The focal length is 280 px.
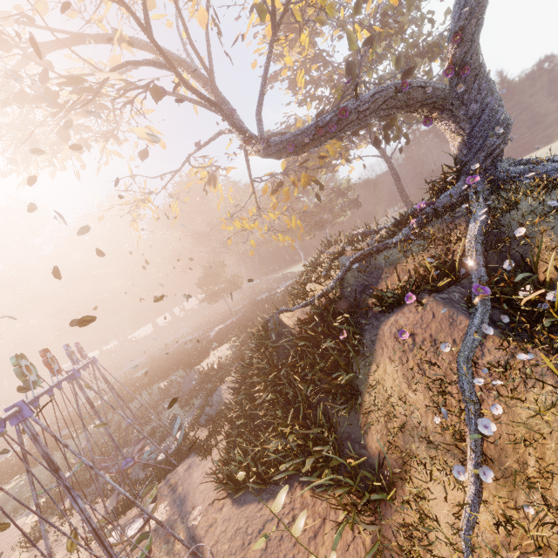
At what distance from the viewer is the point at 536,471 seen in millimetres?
4285

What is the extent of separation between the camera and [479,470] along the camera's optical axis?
4.25m

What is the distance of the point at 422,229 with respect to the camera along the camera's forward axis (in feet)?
35.2

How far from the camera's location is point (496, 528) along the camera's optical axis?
4125 millimetres

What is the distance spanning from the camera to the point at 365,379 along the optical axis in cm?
795

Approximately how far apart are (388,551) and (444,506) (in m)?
1.62

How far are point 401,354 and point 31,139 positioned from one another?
22.0m

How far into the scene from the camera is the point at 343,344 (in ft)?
29.5

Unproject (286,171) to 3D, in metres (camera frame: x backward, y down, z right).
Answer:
(-20.23, -7.81, 0.54)

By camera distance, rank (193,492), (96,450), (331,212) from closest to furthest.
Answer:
(193,492) → (96,450) → (331,212)

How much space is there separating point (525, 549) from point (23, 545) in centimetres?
1988

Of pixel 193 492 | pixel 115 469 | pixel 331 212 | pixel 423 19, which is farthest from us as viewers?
pixel 331 212

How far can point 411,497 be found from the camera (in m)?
5.55

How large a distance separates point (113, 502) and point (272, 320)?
11.6 metres

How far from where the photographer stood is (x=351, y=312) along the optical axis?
33.6ft

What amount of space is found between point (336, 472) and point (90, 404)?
10.4 meters

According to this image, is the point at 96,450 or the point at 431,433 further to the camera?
the point at 96,450

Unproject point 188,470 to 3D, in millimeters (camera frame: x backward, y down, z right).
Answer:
(-12273, 8419, -3970)

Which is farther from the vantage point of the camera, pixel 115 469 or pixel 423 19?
pixel 423 19

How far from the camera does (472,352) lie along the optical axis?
19.0ft

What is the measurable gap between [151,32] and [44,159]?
61.2 ft

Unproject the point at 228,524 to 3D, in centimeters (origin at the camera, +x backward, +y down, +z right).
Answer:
(-835, 735, -150)

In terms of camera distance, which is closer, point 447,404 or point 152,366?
point 447,404
